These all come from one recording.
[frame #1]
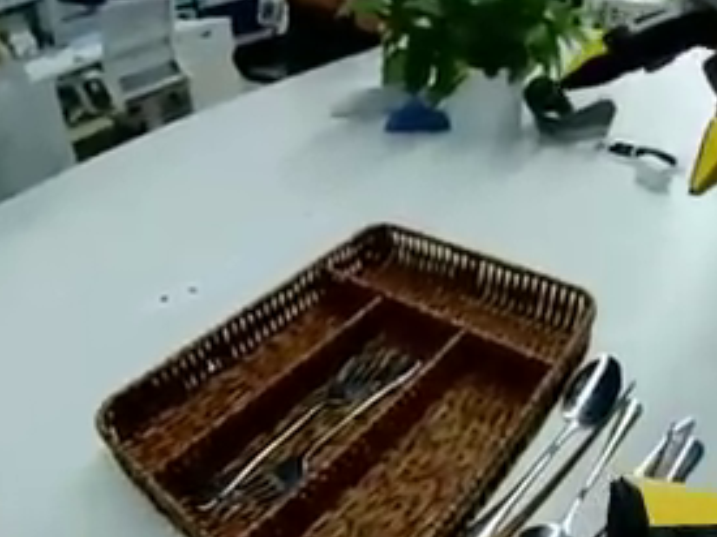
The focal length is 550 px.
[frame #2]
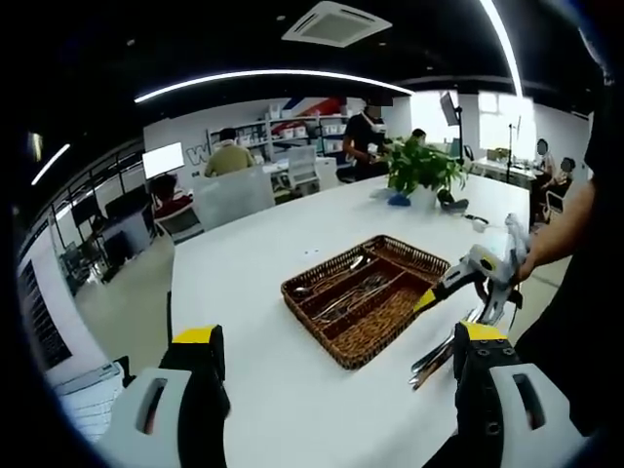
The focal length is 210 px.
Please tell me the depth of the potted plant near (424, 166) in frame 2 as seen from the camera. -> It's 74.0 cm away.
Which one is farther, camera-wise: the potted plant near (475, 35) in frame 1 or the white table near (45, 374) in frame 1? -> Looks like the potted plant.
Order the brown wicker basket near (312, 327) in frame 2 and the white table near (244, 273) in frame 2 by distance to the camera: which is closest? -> Pretty sure it's the brown wicker basket.
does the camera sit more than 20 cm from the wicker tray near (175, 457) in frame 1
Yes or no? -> yes
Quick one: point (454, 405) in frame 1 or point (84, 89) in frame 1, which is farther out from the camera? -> Point (84, 89) in frame 1 is the more distant one.
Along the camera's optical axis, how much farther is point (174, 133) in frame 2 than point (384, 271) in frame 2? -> Point (174, 133) in frame 2 is 283.4 cm farther back.
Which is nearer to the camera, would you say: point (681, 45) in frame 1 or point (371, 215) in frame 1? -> Point (681, 45) in frame 1, it seems.
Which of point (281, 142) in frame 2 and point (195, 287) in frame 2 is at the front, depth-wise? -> Point (195, 287) in frame 2 is nearer the lens.
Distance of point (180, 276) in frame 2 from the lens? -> Looks like 59.4 cm.
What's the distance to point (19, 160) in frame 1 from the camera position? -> Maybe 95.1 cm.
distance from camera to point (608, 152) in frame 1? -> I'd say 81.6 cm.
